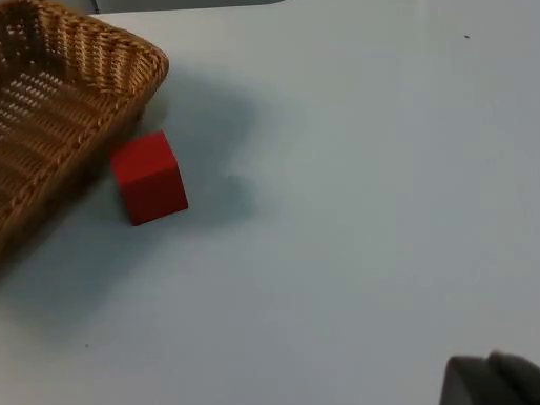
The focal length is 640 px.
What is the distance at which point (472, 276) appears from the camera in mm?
460

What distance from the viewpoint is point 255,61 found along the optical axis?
26.44 inches

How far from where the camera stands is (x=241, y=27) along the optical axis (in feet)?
2.36

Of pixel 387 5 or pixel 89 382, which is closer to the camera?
pixel 89 382

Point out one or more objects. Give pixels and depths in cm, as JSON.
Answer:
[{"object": "cube", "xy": [148, 179], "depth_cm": 49.1}, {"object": "basket", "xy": [97, 32], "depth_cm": 59.5}]

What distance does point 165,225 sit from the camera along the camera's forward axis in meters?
0.52

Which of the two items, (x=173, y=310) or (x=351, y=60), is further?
(x=351, y=60)

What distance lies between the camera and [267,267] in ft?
1.58

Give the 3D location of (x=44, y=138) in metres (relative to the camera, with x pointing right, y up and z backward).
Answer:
(-0.208, 0.059, -0.590)

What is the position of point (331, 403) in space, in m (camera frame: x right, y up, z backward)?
(0.039, -0.126, -0.401)

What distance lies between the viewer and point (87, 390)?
0.42m

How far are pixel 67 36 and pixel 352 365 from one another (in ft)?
1.36

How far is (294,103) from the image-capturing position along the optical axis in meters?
0.62

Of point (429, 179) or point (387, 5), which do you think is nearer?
point (429, 179)

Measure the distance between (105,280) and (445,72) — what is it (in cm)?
37.5

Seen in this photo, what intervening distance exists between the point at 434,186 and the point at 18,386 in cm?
34.7

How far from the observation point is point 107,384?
0.42m

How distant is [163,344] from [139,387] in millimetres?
35
